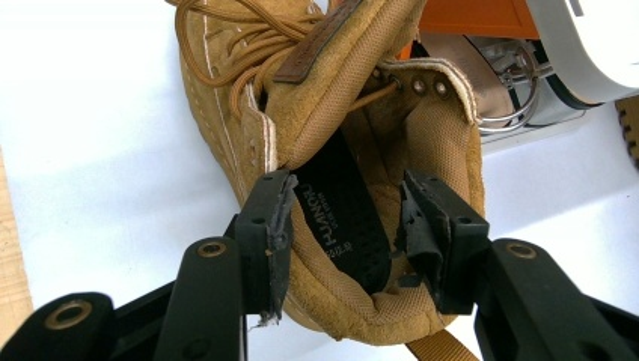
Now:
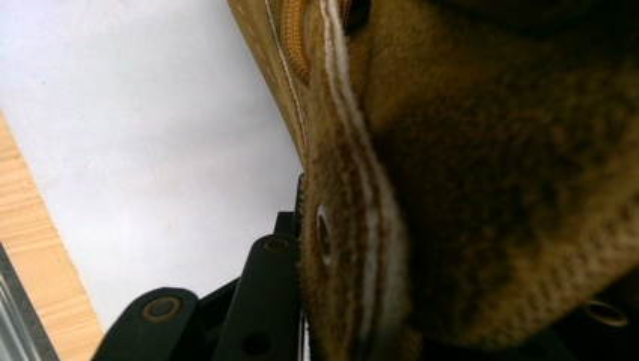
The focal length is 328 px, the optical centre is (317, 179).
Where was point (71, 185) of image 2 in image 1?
[51, 238]
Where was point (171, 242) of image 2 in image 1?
[129, 284]
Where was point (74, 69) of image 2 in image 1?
[74, 152]
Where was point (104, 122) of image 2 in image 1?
[90, 188]
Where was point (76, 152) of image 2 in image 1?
[61, 211]
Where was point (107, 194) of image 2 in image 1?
[81, 244]
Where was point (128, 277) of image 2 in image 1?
hidden
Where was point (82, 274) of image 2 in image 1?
hidden
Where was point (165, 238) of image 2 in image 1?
[125, 280]
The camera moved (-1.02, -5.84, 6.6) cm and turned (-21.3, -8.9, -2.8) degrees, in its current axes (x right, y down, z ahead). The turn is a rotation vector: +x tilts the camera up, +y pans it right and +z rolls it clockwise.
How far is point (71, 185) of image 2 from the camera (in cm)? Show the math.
In image 1: (51, 238)
Lens distortion: small
Without the rotation = (51, 238) rotated by (21.3, 8.9, 2.8) degrees = (125, 104)
Shift in y = 104 - 185 = -81 px
Pixels from centre = 104 - 179 = -75 px
Depth = (focal length * move down - pixels from centre * move ahead) / shift = (328 * (-5.84) - (-75) * 6.6) / (-81) = (-1915.52 - (-495)) / (-81) = -1420.52 / (-81) = 17.5 cm
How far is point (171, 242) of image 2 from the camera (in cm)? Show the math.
In image 1: (129, 284)
Lens distortion: small
Without the rotation = (129, 284) rotated by (21.3, 8.9, 2.8) degrees = (196, 149)
Shift in y = 149 - 242 = -93 px
Pixels from centre = 149 - 179 = -30 px
Depth = (focal length * move down - pixels from centre * move ahead) / shift = (328 * (-5.84) - (-30) * 6.6) / (-93) = (-1915.52 - (-198)) / (-93) = -1717.52 / (-93) = 18.5 cm
